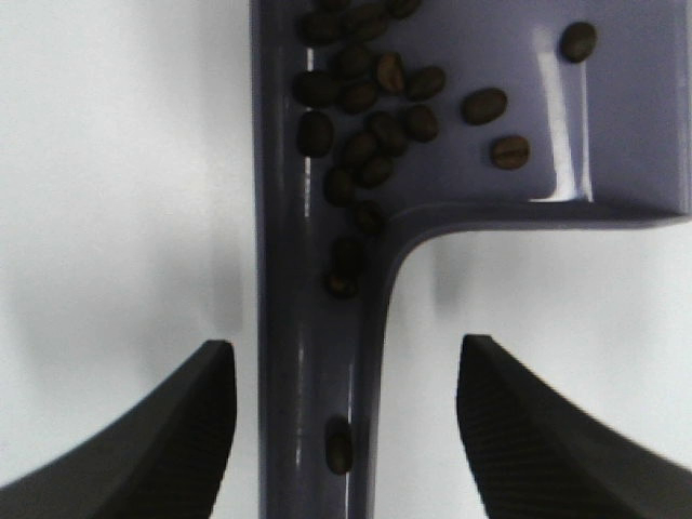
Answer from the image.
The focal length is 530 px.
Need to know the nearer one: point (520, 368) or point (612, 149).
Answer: point (520, 368)
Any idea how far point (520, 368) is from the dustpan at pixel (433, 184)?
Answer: approximately 58 millimetres
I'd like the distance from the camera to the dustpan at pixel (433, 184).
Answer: approximately 143 millimetres
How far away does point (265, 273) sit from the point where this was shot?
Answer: approximately 141 millimetres
